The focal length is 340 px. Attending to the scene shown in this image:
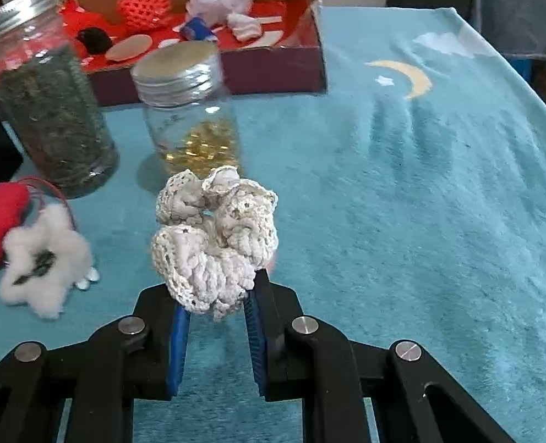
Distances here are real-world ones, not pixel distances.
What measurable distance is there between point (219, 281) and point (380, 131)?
161 mm

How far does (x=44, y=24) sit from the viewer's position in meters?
0.120

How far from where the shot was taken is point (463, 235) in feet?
0.500

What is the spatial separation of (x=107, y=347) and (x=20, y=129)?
15.3cm

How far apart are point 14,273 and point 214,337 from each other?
0.369 ft

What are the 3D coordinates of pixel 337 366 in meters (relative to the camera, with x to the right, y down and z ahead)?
(0.015, 0.032, 0.070)

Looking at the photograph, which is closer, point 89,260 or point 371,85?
point 89,260

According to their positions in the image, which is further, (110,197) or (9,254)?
(110,197)

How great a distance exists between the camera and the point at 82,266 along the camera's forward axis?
14.2 cm

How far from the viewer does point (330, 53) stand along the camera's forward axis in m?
0.287

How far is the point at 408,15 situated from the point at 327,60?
193mm

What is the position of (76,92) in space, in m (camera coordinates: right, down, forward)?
(-0.108, -0.070, 0.156)

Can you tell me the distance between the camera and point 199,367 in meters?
0.125

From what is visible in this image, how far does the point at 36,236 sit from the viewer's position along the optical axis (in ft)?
0.493

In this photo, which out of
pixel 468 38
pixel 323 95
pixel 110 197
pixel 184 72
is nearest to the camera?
pixel 184 72

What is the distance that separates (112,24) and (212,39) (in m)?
0.255

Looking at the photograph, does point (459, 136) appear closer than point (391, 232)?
No

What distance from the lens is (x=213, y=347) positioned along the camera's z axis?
0.131 m

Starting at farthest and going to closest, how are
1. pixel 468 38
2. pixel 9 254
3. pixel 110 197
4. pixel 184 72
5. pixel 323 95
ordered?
pixel 468 38 → pixel 323 95 → pixel 110 197 → pixel 9 254 → pixel 184 72

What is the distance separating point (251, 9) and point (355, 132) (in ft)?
0.943

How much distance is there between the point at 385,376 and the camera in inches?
2.84

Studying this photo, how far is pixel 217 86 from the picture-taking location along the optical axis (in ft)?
0.452

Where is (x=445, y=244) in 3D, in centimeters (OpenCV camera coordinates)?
(8.5, 1.4, 15.1)
